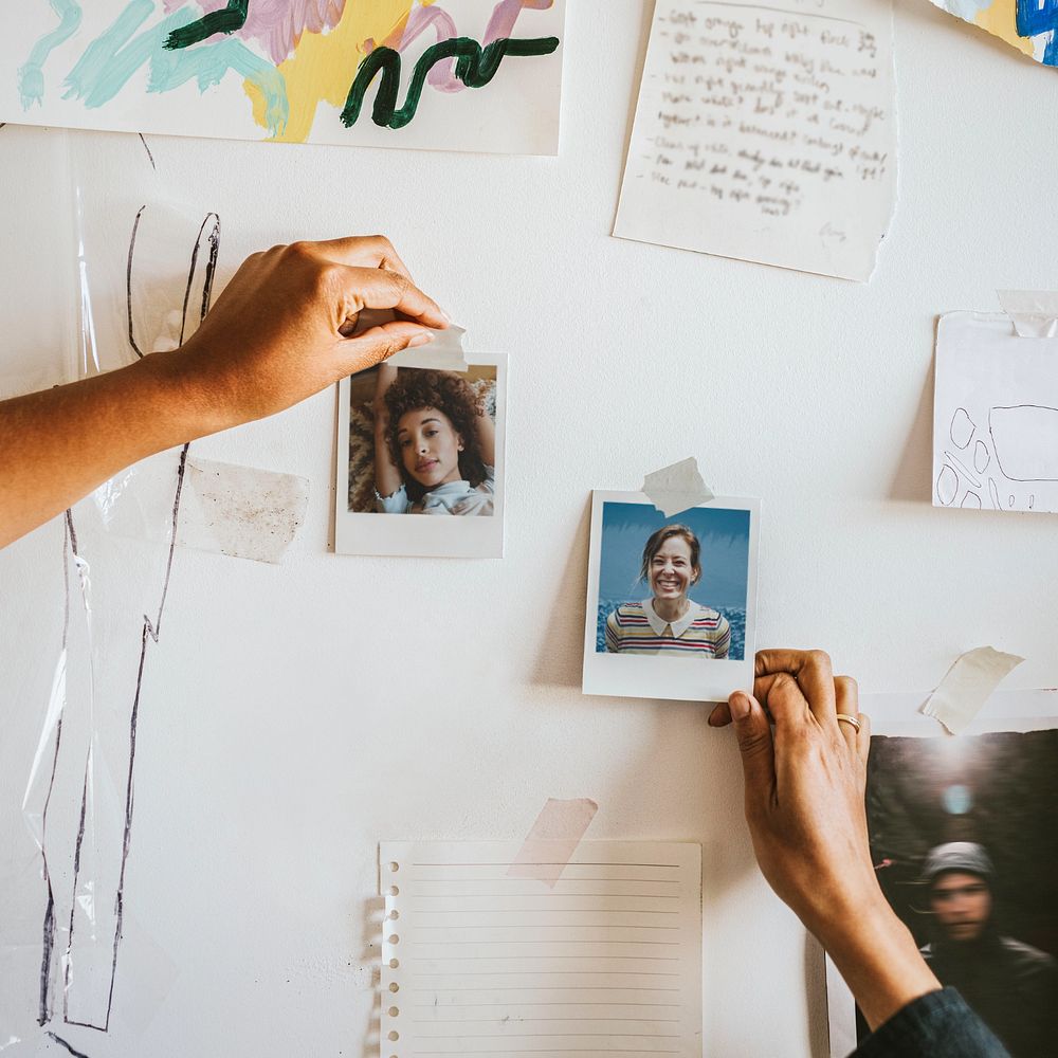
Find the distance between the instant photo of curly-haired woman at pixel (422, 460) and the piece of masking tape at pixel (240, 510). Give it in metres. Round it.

0.10 m

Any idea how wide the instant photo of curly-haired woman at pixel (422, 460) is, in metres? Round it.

0.09 m

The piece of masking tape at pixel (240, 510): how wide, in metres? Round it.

0.05 m

